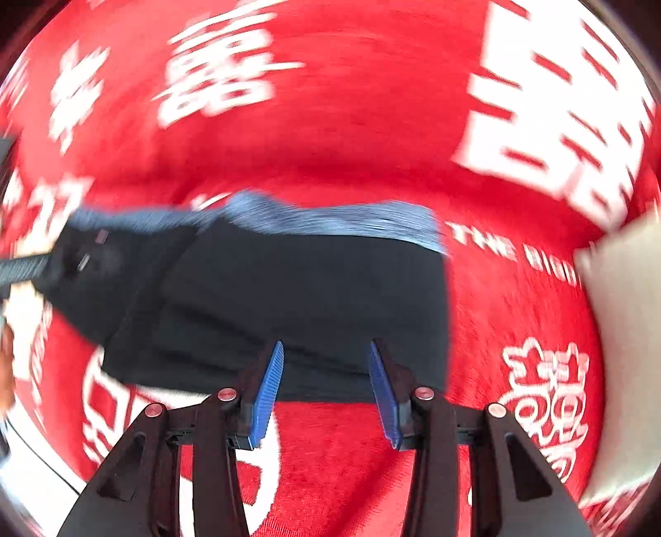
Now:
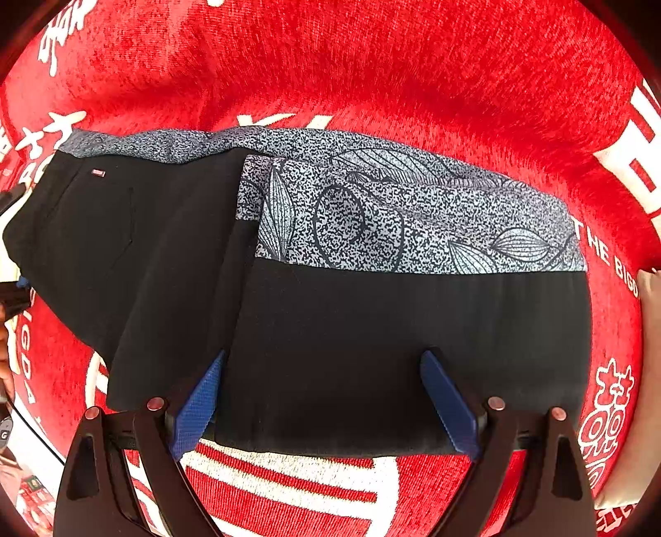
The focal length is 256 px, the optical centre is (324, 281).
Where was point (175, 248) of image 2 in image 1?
[153, 274]
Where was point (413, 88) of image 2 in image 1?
[293, 166]
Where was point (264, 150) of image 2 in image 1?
[201, 220]
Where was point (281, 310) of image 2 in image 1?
[197, 298]
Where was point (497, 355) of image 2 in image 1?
[313, 318]
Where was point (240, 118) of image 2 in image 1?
[194, 199]
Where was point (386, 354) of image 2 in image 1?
[241, 315]
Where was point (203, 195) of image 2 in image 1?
[170, 246]
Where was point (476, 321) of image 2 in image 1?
[297, 299]
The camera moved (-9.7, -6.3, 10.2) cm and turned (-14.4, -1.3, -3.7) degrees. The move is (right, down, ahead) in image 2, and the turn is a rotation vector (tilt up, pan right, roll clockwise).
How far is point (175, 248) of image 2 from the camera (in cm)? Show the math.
Match in image 1: (153, 274)
Lens distortion: too large to triangulate
Estimated depth ≈ 14.1 cm
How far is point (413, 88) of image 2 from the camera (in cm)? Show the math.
Match in image 1: (293, 166)
Lens distortion: too large to triangulate
Estimated depth ≈ 16.0 cm
